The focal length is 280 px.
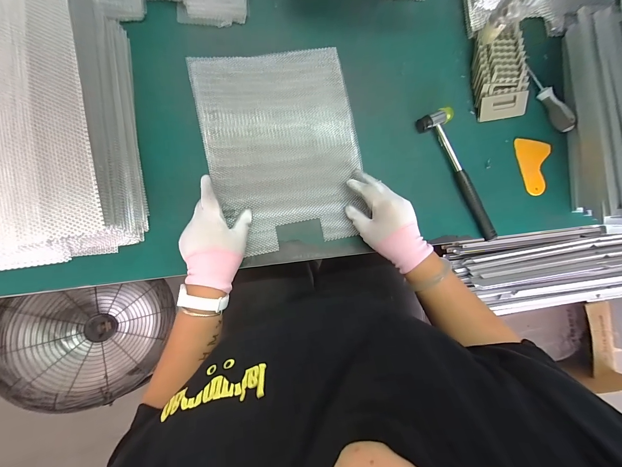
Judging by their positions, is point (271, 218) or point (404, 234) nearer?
point (404, 234)

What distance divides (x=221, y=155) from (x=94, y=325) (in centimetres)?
72.6

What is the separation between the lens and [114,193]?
1.228 feet

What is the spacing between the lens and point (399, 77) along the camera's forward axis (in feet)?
1.635

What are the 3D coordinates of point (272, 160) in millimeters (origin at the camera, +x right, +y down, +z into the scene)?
(-64, -122, 464)

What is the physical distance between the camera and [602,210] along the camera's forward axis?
437mm

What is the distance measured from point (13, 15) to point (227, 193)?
0.272 m

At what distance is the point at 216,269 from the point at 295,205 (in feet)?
0.538

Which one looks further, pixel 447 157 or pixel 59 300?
pixel 59 300

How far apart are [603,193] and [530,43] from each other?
1.061ft

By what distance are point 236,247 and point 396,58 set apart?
0.441 m

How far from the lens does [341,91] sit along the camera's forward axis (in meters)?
0.478

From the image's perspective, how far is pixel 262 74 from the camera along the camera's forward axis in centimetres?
46.2

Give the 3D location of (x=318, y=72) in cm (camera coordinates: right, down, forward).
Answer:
(1.4, -27.7, 47.7)

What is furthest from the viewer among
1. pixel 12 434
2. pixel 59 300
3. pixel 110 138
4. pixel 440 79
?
pixel 12 434

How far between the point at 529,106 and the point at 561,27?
6.33 inches

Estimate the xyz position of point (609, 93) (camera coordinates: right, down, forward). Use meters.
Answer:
(0.452, -0.212, 0.417)

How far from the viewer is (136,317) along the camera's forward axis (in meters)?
0.888

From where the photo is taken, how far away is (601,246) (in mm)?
645

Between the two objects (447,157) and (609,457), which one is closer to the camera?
(609,457)

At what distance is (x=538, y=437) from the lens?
19.2 centimetres

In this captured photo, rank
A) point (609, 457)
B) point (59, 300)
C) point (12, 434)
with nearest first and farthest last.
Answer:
point (609, 457)
point (59, 300)
point (12, 434)

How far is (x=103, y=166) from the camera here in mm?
361
